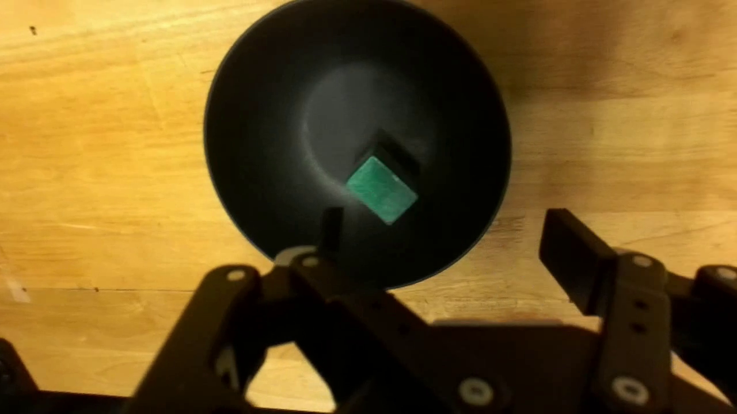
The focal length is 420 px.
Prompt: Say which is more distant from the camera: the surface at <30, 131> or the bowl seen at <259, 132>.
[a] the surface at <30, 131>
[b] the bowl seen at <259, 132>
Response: [a] the surface at <30, 131>

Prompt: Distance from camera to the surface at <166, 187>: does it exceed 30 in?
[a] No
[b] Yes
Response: [a] No

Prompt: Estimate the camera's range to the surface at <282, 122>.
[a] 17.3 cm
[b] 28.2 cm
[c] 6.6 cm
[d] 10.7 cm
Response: [b] 28.2 cm

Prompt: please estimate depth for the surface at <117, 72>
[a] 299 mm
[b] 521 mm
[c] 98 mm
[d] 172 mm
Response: [a] 299 mm

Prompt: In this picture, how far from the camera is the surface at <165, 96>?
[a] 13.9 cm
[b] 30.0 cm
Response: [b] 30.0 cm

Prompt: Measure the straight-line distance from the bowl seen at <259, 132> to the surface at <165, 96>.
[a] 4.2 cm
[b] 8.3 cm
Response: [b] 8.3 cm

